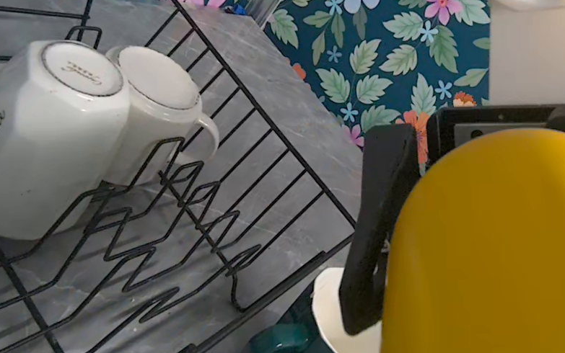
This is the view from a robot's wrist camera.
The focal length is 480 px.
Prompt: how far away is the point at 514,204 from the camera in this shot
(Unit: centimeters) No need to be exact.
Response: About 9 cm

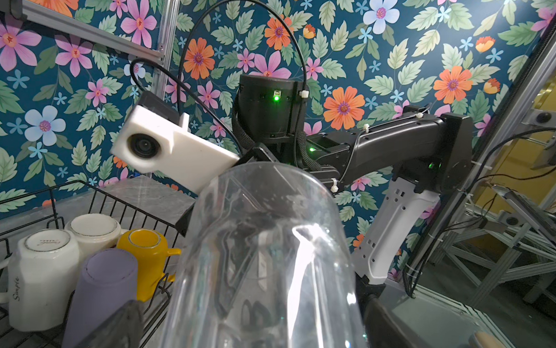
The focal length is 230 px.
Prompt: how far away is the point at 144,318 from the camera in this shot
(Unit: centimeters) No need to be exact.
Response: About 37 cm

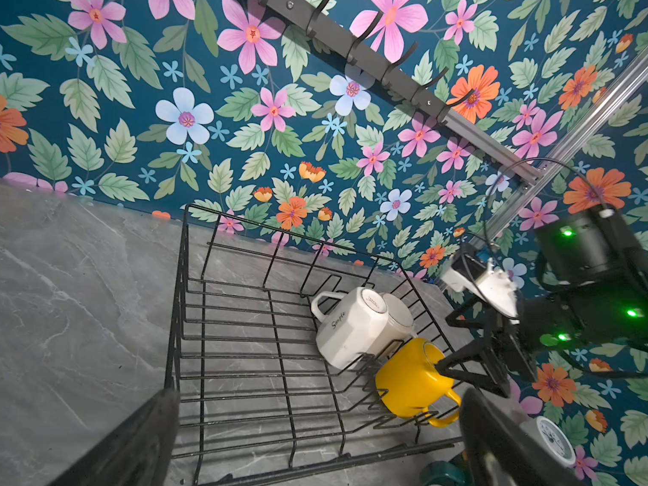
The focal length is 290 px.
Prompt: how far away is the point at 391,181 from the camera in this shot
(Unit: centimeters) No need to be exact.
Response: About 69 cm

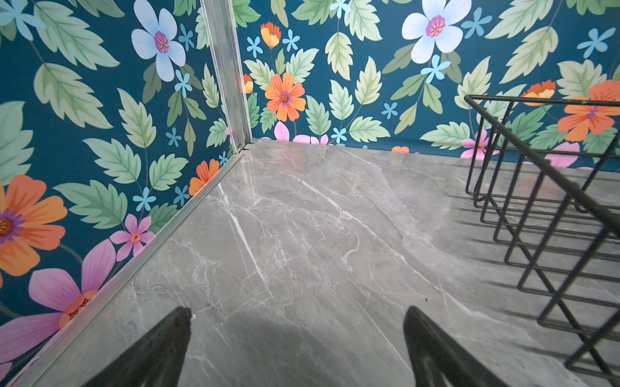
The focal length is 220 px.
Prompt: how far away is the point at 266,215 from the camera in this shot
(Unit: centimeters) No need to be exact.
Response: About 29 cm

